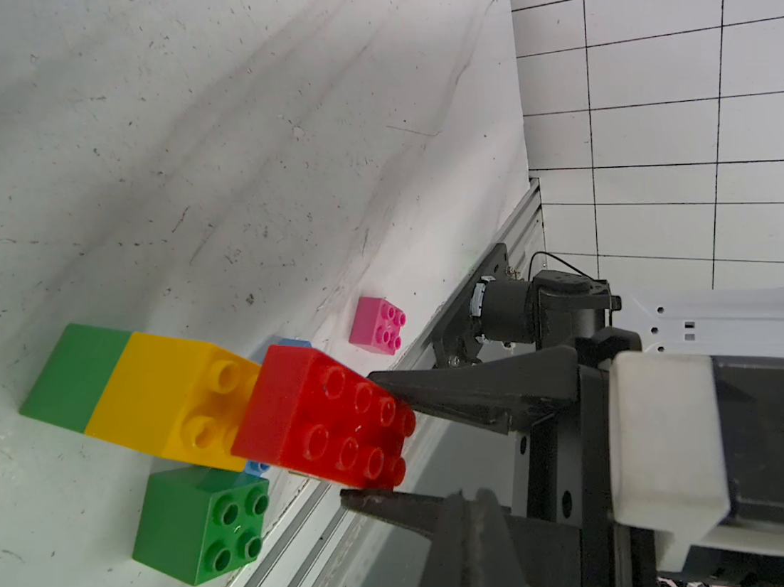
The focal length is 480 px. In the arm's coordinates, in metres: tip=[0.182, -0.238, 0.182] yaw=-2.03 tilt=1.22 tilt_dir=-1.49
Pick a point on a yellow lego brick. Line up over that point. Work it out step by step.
Yellow lego brick: at (178, 391)
Spot straight below the gripper: (124, 439)
Gap right in the image ≈ 0.009 m
Gap up in the image ≈ 0.012 m
Image right, in the arm's axes = (cos(yaw), sin(yaw)) = (cos(-2.03), sin(-2.03)) = (-0.443, -0.896)
Image up, in the arm's axes = (-sin(yaw), cos(yaw)) = (0.896, -0.443)
Move = gap right × image right + gap up × image up = 0.009 × (-0.443, -0.896) + 0.012 × (0.896, -0.443) = (0.007, -0.013) m
Target = tip + move = (0.182, -0.238) + (0.007, -0.013) = (0.189, -0.251) m
Distance to move = √(0.007² + (-0.013)²) = 0.015 m
Already lined up (within 0.02 m)? 0.015 < 0.02, so yes
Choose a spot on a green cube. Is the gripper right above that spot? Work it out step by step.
Green cube: at (197, 539)
Spot straight below the gripper: (124, 439)
Gap right in the image ≈ 0.047 m
Gap up in the image ≈ -0.054 m
Image right, in the arm's axes = (cos(yaw), sin(yaw)) = (cos(-2.03), sin(-2.03)) = (-0.443, -0.896)
Image up, in the arm's axes = (-sin(yaw), cos(yaw)) = (0.896, -0.443)
Move = gap right × image right + gap up × image up = 0.047 × (-0.443, -0.896) + (-0.054) × (0.896, -0.443) = (-0.069, -0.018) m
Target = tip + move = (0.182, -0.238) + (-0.069, -0.018) = (0.113, -0.256) m
Distance to move = √((-0.069)² + (-0.018)²) = 0.071 m
Lined up (within 0.02 m)? 0.071 ≥ 0.02, so no
